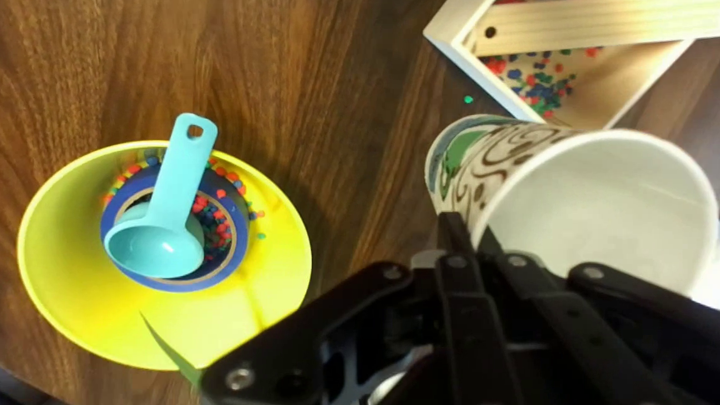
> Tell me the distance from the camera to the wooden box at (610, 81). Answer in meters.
0.336 m.
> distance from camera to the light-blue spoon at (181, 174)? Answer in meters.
0.274 m.
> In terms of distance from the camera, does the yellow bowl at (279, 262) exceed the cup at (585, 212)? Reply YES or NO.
YES.
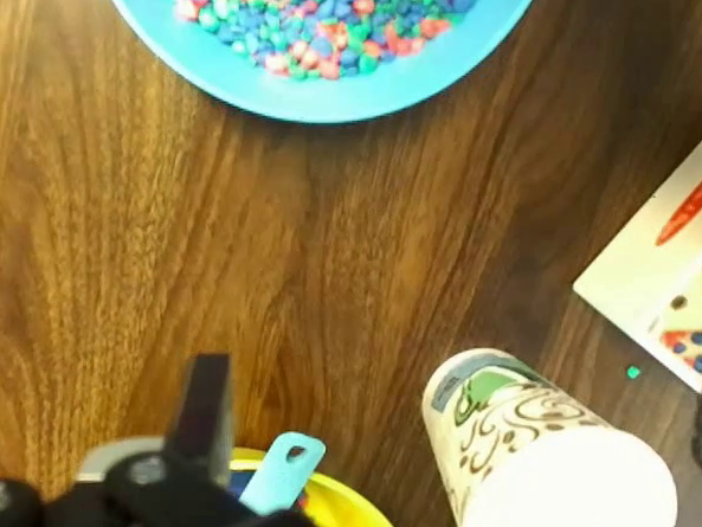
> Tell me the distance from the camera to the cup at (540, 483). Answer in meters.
0.337 m.
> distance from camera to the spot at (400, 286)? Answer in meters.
0.428 m.
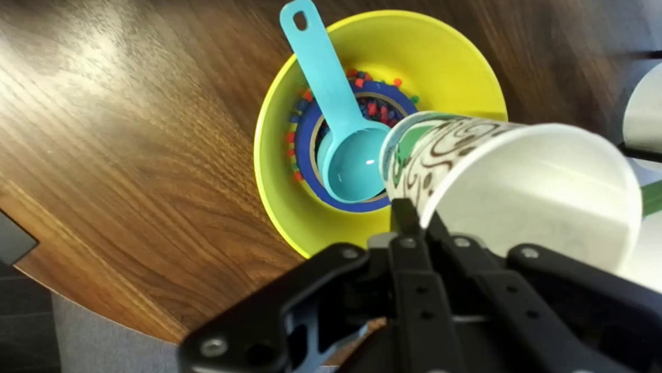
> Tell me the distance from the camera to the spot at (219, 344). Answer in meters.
0.086 m.
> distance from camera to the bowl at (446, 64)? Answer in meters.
0.289 m.
